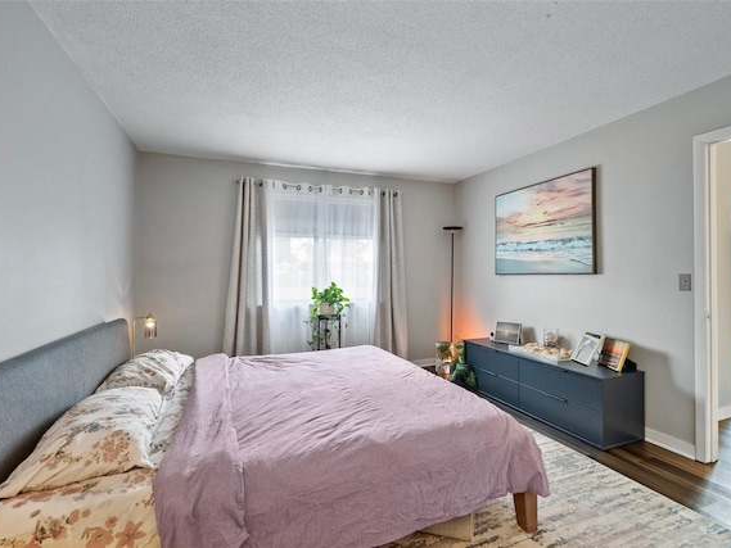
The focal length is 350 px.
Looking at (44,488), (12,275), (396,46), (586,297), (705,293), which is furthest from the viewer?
(586,297)

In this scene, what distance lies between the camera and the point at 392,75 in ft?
7.45

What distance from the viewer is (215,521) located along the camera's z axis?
4.11ft

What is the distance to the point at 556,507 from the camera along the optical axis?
6.49ft

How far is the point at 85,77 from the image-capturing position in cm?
232

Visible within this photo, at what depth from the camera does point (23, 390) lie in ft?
4.59

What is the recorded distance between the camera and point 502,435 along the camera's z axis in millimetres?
1760

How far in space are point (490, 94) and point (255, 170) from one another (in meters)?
2.72

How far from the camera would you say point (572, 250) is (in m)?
3.30

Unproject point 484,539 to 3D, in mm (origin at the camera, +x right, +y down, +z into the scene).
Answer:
(598, 1325, 1757)

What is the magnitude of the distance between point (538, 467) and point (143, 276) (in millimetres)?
3884

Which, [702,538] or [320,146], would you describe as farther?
[320,146]

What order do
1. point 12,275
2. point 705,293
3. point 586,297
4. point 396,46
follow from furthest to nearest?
point 586,297 → point 705,293 → point 396,46 → point 12,275

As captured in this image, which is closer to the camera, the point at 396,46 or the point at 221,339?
the point at 396,46

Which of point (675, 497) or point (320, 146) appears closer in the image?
point (675, 497)

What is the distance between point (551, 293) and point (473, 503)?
252 centimetres

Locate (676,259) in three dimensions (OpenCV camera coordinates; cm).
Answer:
(228, -10, 255)

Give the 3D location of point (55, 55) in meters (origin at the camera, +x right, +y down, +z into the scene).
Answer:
(-1.65, -1.17, 1.93)

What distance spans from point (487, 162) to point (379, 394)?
310 centimetres

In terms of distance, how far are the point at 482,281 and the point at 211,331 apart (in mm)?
3316

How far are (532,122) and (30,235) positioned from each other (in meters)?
3.43

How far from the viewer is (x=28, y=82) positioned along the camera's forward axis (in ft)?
5.41

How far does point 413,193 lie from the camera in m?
4.88
